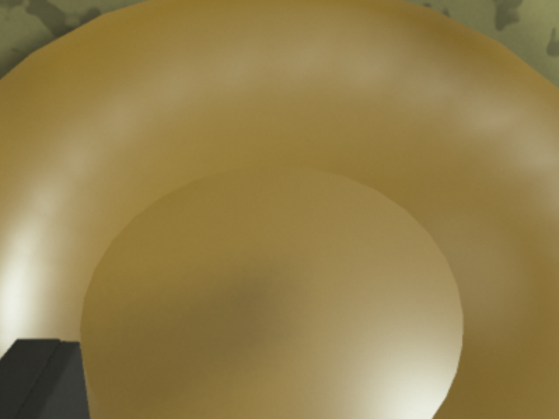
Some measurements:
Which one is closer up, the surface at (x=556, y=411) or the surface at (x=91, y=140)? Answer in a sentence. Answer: In the comparison between the surface at (x=556, y=411) and the surface at (x=91, y=140), the closer to the camera is the surface at (x=91, y=140).
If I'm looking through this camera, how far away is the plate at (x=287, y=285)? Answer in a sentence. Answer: In camera coordinates, the plate at (x=287, y=285) has a depth of 0.127 m.
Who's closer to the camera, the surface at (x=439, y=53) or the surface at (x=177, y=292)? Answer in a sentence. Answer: Between the surface at (x=439, y=53) and the surface at (x=177, y=292), the one more in the foreground is the surface at (x=439, y=53).
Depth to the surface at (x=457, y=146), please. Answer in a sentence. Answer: Along the camera's viewing axis, the surface at (x=457, y=146) is 0.110 m out.
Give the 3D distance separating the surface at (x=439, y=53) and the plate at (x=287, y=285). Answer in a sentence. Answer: The 3D distance between the surface at (x=439, y=53) and the plate at (x=287, y=285) comes to 0.052 m.
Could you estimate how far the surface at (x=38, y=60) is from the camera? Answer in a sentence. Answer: In camera coordinates, the surface at (x=38, y=60) has a depth of 0.098 m.
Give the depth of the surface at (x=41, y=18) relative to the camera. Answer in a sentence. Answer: From the viewpoint of this photo, the surface at (x=41, y=18) is 0.112 m away.
